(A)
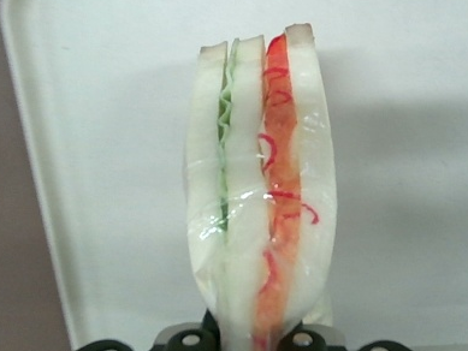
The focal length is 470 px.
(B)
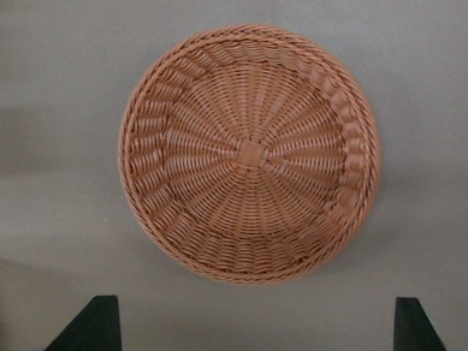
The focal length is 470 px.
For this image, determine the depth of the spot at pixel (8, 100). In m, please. 0.619 m
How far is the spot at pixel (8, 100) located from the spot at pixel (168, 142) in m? 0.212 m
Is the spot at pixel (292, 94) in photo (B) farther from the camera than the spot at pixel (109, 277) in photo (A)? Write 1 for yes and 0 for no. 1
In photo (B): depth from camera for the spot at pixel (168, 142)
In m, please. 0.580 m
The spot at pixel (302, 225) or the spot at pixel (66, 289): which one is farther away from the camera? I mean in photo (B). the spot at pixel (66, 289)
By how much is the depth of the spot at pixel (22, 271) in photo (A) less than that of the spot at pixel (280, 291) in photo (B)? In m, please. 0.287 m
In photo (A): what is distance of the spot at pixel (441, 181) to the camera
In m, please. 0.255 m
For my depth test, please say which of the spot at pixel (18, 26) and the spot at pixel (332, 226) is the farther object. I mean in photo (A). the spot at pixel (18, 26)
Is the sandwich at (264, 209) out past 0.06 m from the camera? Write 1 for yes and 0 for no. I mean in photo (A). 1
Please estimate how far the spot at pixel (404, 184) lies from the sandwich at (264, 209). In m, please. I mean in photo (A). 0.149 m
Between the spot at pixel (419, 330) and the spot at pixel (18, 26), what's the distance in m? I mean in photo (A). 0.294 m
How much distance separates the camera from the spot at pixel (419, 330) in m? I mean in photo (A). 0.284 m
